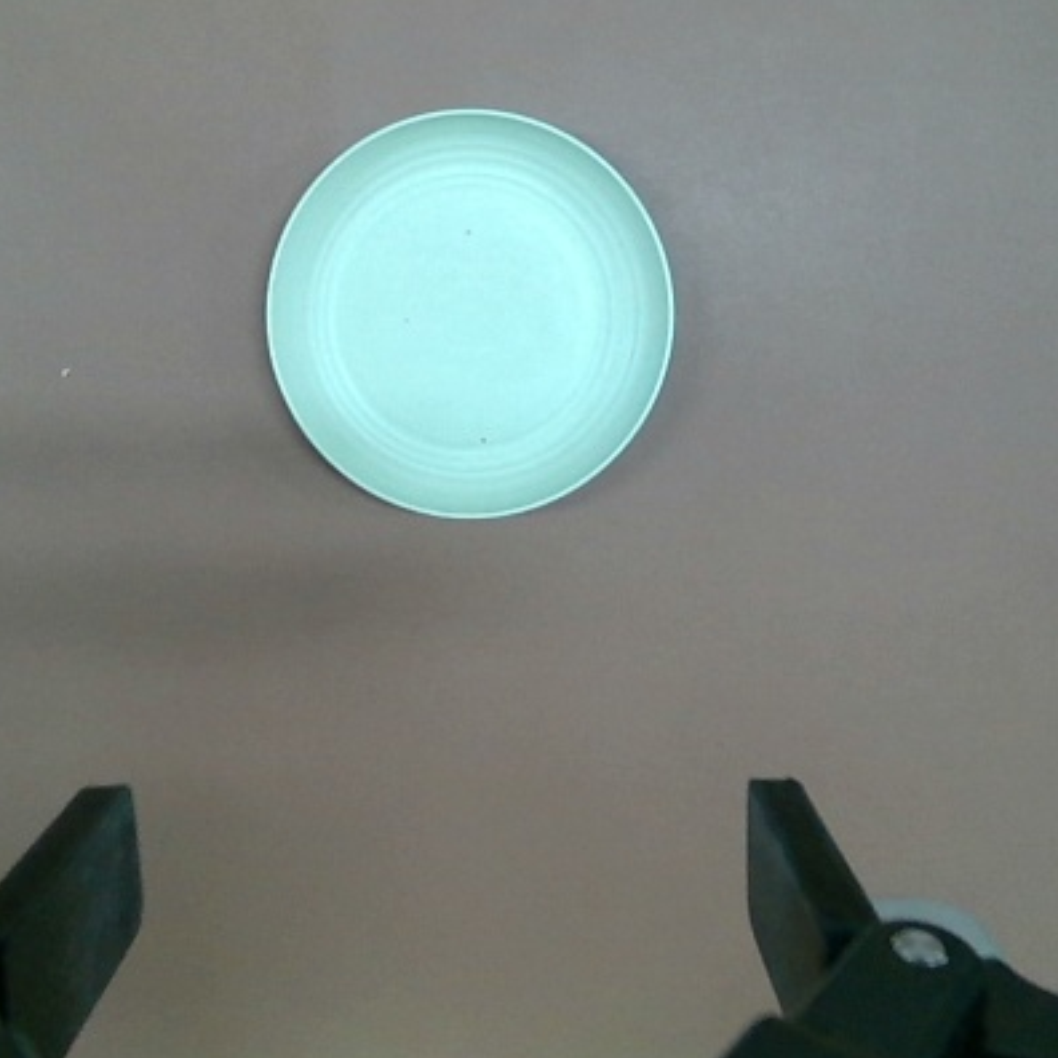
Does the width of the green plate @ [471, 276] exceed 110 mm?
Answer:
yes
